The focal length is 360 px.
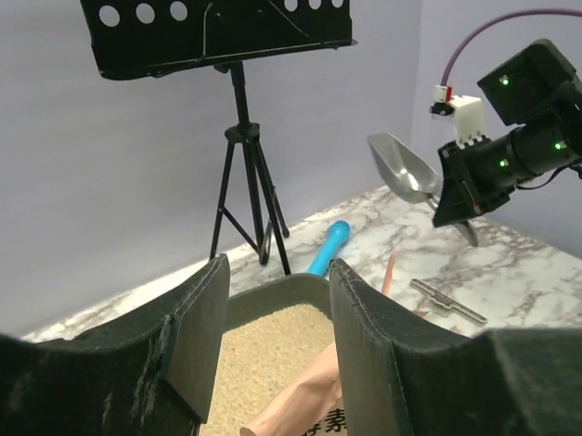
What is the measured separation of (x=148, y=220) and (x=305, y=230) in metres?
0.366

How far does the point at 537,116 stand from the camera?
35.7 cm

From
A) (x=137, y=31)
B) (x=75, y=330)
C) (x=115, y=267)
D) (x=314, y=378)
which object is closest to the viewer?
(x=314, y=378)

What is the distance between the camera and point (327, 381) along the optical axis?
238mm

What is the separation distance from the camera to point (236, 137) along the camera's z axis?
62.4 cm

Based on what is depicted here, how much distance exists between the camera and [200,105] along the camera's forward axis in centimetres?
70.3

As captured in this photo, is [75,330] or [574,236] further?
[574,236]

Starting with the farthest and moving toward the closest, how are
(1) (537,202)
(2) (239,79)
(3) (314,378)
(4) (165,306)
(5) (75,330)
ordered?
(1) (537,202) > (5) (75,330) > (2) (239,79) > (3) (314,378) > (4) (165,306)

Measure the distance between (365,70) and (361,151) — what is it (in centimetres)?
20.7

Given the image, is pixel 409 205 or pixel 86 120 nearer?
pixel 86 120

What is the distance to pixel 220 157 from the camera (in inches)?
30.25

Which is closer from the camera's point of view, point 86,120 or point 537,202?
point 86,120

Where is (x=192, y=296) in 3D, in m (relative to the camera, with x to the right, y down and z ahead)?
(-0.027, 0.022, 0.101)

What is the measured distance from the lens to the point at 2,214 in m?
0.596

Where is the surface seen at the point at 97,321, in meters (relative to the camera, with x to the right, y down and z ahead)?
(-0.373, 0.200, 0.697)

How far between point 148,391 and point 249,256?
76.9cm

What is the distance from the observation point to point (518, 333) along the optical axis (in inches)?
1.33

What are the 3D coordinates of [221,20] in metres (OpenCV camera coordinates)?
(-0.095, -0.269, 0.494)

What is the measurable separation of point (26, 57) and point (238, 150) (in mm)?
366

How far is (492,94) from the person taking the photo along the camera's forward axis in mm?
364

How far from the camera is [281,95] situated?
2.567 ft

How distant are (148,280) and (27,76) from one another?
434 millimetres

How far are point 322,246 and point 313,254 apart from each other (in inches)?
1.52
